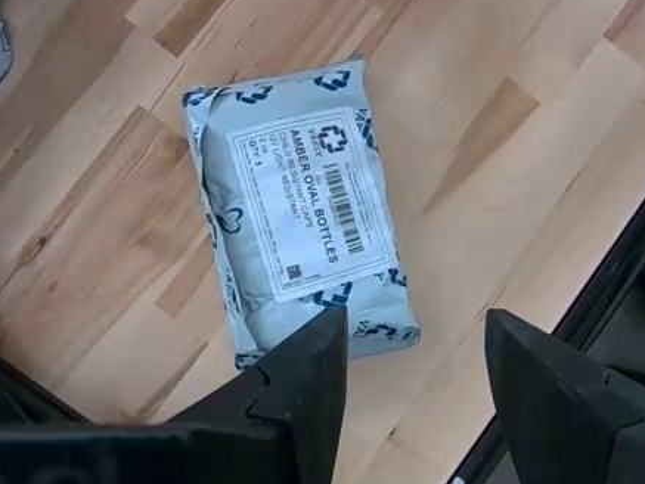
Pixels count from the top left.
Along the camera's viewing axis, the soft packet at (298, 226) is 28 cm out.
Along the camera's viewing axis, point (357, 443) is 32 cm out.
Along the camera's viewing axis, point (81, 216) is 33 cm out.
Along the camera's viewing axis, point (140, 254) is 33 cm out.
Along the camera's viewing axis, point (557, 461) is 7 cm out.
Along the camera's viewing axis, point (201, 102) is 28 cm out.
